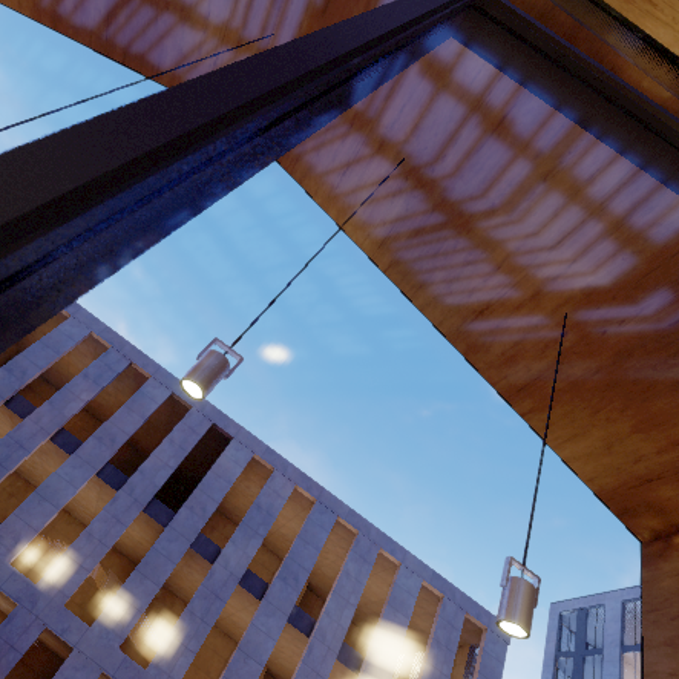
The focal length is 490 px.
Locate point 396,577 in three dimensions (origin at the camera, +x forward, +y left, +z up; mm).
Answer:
(18875, -2027, -8886)

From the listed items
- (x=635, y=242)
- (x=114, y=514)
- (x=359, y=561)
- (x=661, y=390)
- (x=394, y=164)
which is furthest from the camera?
(x=359, y=561)

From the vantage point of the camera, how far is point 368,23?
1200 millimetres

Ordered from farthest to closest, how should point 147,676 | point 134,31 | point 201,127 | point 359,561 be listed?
1. point 359,561
2. point 147,676
3. point 134,31
4. point 201,127

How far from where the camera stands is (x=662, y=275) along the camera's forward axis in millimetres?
3938

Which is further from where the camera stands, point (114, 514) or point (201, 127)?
point (114, 514)

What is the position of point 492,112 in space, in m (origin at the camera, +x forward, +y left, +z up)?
(4.18, -1.27, 1.91)

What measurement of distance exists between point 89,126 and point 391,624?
20141 mm

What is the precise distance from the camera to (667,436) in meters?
4.42

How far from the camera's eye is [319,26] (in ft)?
15.8

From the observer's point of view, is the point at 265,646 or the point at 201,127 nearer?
the point at 201,127

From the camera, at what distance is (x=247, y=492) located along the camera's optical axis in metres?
21.3

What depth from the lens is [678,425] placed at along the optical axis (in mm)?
4334

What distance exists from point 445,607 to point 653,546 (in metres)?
16.4

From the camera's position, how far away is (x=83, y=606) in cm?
1947

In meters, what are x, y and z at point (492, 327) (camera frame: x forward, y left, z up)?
(5.02, -1.50, 0.13)

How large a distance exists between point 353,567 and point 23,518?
36.6 feet

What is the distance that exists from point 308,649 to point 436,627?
16.7 feet

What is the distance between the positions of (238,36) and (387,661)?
18.6 m

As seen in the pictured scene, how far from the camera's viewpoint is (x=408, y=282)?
214 inches

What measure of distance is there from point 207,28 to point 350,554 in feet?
57.6

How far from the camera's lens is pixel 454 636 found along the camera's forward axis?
18.6 meters

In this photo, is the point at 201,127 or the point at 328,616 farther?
the point at 328,616
